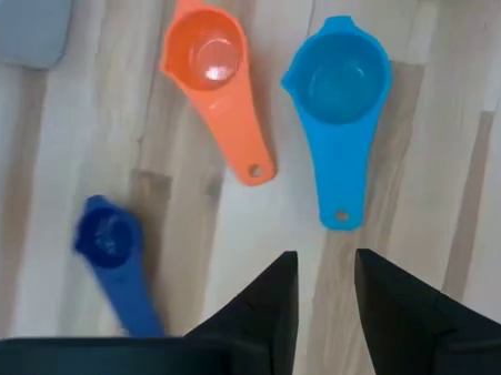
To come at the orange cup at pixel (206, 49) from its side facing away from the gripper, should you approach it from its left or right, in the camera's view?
left
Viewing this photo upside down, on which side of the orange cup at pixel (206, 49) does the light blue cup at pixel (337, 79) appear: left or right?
left
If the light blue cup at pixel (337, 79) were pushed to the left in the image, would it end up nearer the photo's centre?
yes
